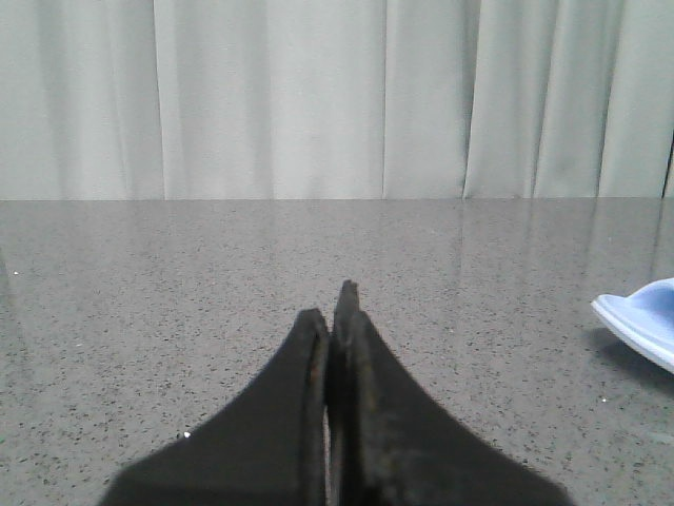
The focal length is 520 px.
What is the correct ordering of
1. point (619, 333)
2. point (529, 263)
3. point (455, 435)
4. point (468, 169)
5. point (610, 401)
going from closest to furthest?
point (455, 435) < point (610, 401) < point (619, 333) < point (529, 263) < point (468, 169)

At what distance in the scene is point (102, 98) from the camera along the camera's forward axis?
0.69 meters

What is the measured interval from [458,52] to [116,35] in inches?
17.46

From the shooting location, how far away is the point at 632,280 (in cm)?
45.5

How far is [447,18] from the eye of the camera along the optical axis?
67.0 cm

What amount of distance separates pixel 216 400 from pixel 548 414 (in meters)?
0.18

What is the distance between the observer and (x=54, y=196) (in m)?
0.74

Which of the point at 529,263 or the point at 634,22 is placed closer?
the point at 529,263

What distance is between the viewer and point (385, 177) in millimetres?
732

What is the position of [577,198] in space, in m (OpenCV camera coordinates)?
(0.346, -0.044, 0.751)

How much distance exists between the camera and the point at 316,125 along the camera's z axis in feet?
2.33

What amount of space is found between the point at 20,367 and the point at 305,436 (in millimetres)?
325

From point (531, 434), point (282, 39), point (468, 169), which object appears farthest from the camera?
point (468, 169)

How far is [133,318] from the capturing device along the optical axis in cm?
38.7

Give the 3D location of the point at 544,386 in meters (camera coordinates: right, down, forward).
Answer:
(0.120, 0.091, 0.302)

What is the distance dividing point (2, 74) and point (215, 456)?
0.79 metres

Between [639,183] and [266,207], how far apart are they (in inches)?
20.85

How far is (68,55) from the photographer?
2.214 ft

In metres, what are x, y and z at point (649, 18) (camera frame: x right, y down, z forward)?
(0.407, -0.276, 0.679)

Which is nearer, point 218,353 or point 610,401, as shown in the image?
point 610,401

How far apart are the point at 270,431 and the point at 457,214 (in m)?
0.63

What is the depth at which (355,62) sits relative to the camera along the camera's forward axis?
68.4cm

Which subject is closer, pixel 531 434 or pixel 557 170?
pixel 531 434
